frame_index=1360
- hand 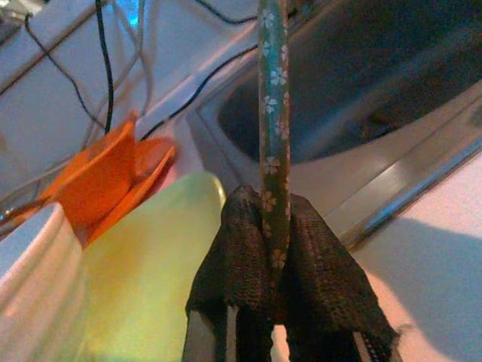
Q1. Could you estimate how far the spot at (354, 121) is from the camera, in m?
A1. 0.491

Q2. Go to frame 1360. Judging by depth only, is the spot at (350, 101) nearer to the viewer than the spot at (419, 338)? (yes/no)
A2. no

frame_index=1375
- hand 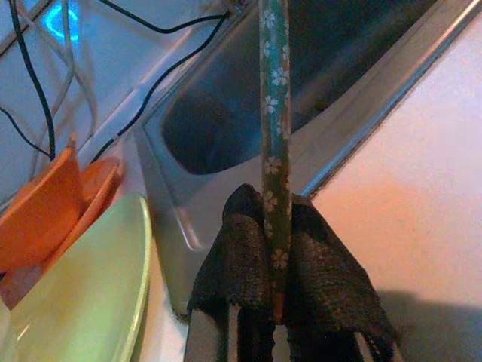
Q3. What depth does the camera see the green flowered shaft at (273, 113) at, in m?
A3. 0.071

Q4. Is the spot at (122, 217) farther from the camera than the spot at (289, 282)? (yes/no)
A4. yes

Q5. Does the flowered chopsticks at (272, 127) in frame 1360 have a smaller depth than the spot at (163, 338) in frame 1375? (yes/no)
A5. yes

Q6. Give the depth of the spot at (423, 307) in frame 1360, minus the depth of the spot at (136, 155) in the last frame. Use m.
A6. -0.284

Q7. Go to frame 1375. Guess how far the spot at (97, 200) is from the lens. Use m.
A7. 0.328

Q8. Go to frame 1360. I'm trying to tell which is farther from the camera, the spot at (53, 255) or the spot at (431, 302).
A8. spot at (53, 255)

